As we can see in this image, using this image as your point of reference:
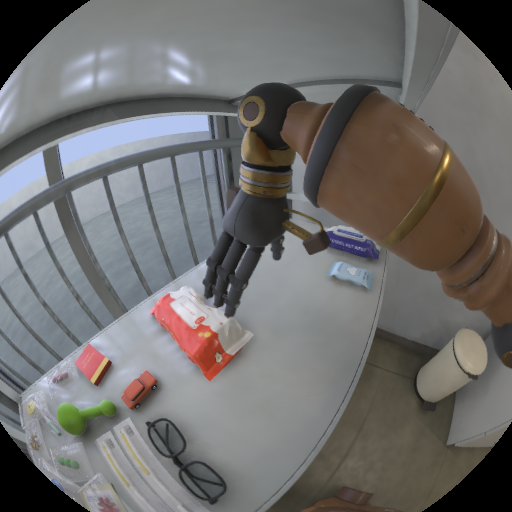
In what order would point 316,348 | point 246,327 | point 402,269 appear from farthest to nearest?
point 402,269 > point 246,327 > point 316,348

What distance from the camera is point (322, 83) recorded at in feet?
0.68

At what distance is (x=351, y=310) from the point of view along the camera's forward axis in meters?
0.30

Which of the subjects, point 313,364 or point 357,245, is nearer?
point 313,364

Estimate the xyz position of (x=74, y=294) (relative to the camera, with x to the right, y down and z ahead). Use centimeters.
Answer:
(-50.9, 10.8, 32.7)

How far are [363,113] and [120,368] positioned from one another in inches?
17.00

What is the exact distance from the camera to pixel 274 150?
15.9cm

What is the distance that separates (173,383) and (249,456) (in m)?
0.15

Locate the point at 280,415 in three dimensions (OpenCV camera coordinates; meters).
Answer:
(0.031, 0.203, 0.170)

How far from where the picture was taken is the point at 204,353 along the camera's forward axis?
23.1 cm

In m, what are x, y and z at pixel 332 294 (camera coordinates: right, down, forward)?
(0.155, 0.078, 0.345)

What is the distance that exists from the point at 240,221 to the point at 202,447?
28.6cm

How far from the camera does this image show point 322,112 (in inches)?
3.98

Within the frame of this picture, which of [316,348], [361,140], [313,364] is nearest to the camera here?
[361,140]

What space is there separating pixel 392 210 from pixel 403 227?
0.01 metres

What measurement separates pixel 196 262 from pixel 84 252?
42.2cm

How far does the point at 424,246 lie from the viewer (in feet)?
0.27

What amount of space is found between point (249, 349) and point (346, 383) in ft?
0.52

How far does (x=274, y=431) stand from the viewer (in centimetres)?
15.2

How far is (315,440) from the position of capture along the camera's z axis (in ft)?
0.44

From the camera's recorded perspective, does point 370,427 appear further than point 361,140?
Yes

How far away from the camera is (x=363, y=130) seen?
2.86 inches

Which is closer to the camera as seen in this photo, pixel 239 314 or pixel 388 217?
pixel 388 217
